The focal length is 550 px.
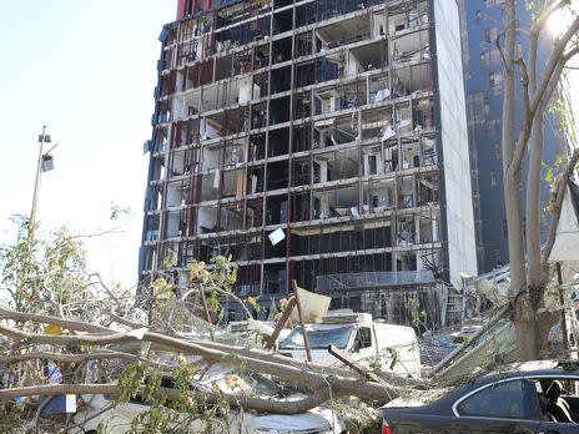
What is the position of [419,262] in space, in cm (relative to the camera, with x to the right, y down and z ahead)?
(837, 292, 3446)

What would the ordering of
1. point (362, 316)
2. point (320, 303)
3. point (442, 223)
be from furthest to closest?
point (442, 223) > point (320, 303) > point (362, 316)

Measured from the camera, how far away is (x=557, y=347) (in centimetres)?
1003

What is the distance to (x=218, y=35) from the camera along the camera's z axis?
4965 cm

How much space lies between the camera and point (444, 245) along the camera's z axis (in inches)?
1308

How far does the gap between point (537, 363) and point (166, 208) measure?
4270cm

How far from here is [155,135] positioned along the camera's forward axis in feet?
165

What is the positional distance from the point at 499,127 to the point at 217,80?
998 inches

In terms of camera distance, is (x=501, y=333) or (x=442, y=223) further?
(x=442, y=223)

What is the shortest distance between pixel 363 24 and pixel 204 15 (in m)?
15.8

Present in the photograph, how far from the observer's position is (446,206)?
34.1m

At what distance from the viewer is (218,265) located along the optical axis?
1140 cm

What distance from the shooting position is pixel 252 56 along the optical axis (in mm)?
46891

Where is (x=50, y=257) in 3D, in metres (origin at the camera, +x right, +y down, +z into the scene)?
(-4.63, 0.81, 11.18)

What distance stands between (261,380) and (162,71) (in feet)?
153

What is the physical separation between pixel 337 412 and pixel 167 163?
42.2 metres

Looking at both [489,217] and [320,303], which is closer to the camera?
[320,303]

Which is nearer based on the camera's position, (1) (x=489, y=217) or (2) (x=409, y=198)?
(2) (x=409, y=198)

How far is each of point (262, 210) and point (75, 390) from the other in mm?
34289

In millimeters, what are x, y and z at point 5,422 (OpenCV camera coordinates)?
(-4223, 3083, 8535)

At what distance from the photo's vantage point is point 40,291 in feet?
35.4

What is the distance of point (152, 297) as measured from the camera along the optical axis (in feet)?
33.5

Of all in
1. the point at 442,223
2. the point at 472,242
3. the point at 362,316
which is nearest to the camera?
the point at 362,316
